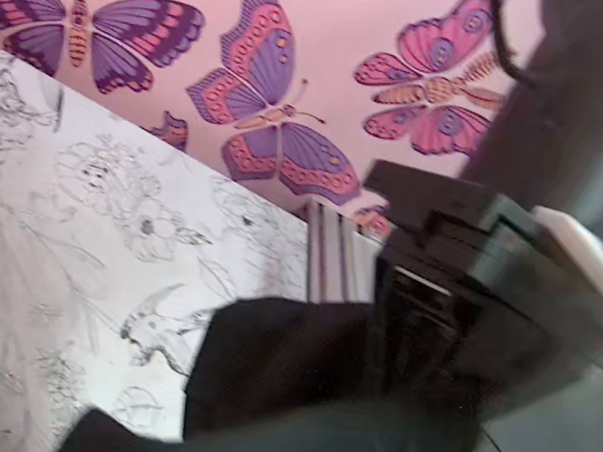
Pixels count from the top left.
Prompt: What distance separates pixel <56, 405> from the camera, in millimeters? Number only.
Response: 453

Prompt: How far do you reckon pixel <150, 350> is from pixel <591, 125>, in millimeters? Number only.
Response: 388

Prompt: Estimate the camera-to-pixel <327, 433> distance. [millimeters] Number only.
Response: 233

